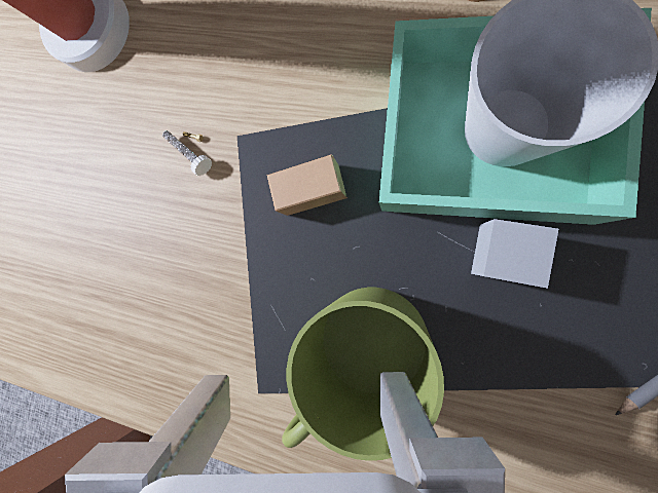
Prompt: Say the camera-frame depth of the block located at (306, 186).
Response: About 25.9 centimeters

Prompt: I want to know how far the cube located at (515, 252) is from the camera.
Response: About 22.0 centimeters

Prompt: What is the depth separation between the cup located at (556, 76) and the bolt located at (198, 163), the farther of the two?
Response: About 7.1 centimeters

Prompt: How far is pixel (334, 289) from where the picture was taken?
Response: About 28.3 centimeters

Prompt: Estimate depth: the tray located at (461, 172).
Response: About 26.3 centimeters

